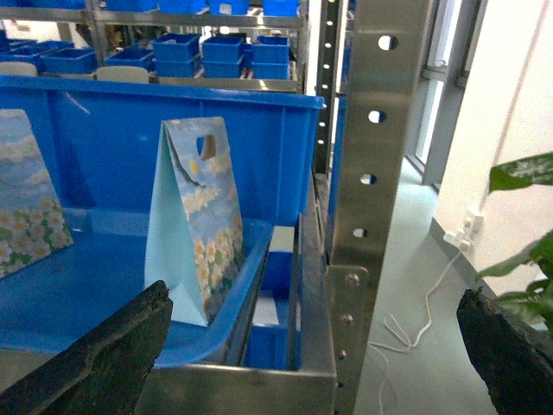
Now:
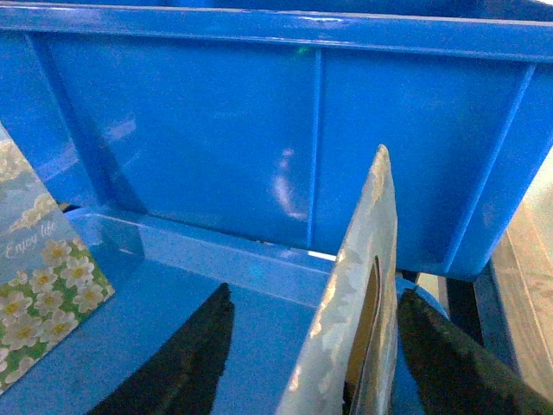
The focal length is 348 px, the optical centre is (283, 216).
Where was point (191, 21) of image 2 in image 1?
[141, 89]
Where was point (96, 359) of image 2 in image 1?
[64, 267]
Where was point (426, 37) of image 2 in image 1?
[243, 99]
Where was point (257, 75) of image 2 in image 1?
[172, 115]
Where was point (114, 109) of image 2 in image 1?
[87, 135]
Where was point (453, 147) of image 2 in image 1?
[264, 147]
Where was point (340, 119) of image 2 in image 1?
hidden
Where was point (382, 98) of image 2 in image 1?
[230, 125]
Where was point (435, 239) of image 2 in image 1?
[266, 199]
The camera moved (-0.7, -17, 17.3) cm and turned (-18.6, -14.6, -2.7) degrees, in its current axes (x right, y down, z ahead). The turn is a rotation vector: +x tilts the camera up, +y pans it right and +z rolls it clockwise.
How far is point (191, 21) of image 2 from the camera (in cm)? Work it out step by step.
Same point in image 1: (141, 89)
Lens distortion: small
Without the rotation = (141, 89) rotated by (18.6, 14.6, 2.7) degrees = (230, -52)
Disparity in y = -52 - 21 = -73 px
Pixels from centre = -52 - 216 = -268 px
Depth = (focal length * move down - pixels from centre * move ahead) / disparity = (348 * (-17) - (-268) * 17.3) / (-73) = (-5916 - (-4636.4)) / (-73) = -1279.6 / (-73) = 17.5 cm
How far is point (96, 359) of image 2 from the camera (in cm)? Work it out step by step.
Same point in image 1: (64, 267)
Lens distortion: small
Without the rotation = (64, 267) rotated by (18.6, 14.6, 2.7) degrees = (172, 146)
Disparity in y = 146 - 359 = -213 px
Pixels from centre = 146 - 216 = -70 px
Depth = (focal length * move down - pixels from centre * move ahead) / disparity = (348 * (-17) - (-70) * 17.3) / (-213) = (-5916 - (-1211)) / (-213) = -4705 / (-213) = 22.1 cm
